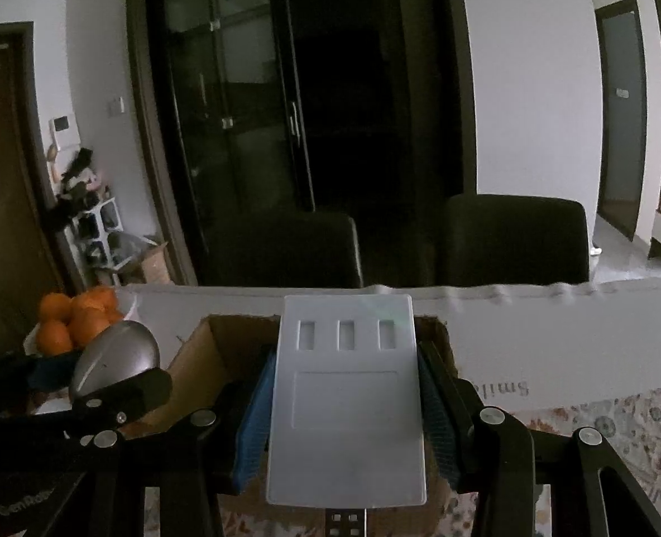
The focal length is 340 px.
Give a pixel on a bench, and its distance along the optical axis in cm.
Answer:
(591, 353), 38.2 cm

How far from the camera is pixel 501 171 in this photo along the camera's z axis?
122.6 cm

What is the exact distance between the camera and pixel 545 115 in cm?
107.3

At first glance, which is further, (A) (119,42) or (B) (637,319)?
(A) (119,42)

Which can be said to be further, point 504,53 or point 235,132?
point 235,132

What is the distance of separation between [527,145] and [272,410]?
56.18 inches

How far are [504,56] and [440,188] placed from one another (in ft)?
2.241

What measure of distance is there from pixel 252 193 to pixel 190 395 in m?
1.461

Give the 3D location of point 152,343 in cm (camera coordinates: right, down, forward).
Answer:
(-9.0, 3.8, 15.5)

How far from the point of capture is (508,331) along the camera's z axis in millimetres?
469

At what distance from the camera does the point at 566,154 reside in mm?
1122

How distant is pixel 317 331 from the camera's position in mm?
116

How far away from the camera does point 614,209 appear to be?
8.001 ft

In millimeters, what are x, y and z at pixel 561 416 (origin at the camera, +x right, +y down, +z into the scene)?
(270, 177, 312)

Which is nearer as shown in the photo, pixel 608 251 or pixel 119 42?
pixel 119 42

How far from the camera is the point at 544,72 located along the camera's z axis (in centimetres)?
99.2

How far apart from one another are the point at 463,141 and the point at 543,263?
0.707 m

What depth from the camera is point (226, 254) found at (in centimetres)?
77.0
